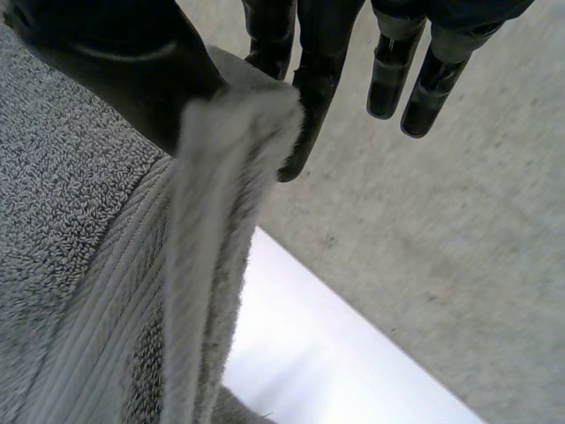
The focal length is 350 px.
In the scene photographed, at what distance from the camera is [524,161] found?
1.726ft

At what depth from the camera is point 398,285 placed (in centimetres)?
61.3

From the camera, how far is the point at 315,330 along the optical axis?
55.5 centimetres

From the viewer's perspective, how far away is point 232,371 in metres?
0.435

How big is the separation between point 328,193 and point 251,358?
335 mm

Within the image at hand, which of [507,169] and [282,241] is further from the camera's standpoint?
[282,241]

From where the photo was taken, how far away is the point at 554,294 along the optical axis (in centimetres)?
51.2

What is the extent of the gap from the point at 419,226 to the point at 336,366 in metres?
0.269

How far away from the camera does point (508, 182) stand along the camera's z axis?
1.759 feet

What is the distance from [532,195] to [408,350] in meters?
0.323

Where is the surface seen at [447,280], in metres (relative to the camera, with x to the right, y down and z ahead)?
(0.280, 0.119, 0.578)

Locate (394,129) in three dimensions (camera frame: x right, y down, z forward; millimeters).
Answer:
(202, -140, 612)

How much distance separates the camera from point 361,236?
64.1 centimetres

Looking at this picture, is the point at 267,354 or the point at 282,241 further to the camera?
the point at 282,241

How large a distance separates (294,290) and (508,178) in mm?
388

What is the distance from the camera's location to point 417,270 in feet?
1.965

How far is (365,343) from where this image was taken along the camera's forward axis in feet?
1.912

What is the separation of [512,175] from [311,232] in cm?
34.9

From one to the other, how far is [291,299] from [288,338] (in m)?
0.081

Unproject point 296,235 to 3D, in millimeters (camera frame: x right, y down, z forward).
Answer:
(34, 53, 700)

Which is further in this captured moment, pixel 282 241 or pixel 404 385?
pixel 282 241
